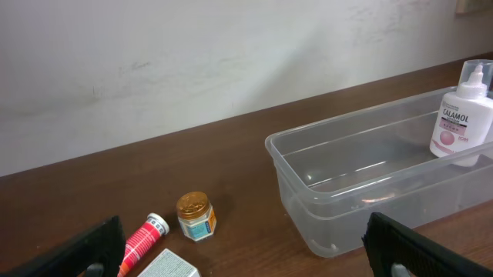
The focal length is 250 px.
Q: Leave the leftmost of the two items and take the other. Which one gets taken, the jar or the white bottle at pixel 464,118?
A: The white bottle
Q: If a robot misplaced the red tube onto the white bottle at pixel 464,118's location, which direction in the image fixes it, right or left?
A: Left
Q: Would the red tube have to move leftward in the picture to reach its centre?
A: No
